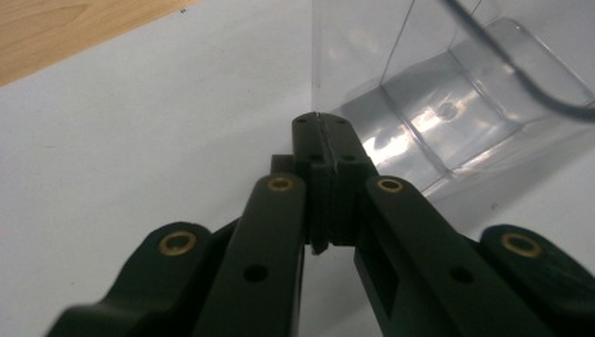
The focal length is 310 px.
[request] What is the depth value of pixel 592,177?
[reply] 134 millimetres
[request] how far away is pixel 42,56 from the camera in this shot
[reply] 190 millimetres
[request] So how far away from us is pixel 543,207 in this picture?
[reply] 131 millimetres
[request] How far does the camera sit from pixel 338,100?
[reply] 152 millimetres
[request] In this photo, does pixel 578,172 lie less than 66 millimetres from the point the shot was taken from?
[reply] Nope
[request] Between pixel 578,172 and pixel 338,100, how far is it?
[reply] 112 millimetres
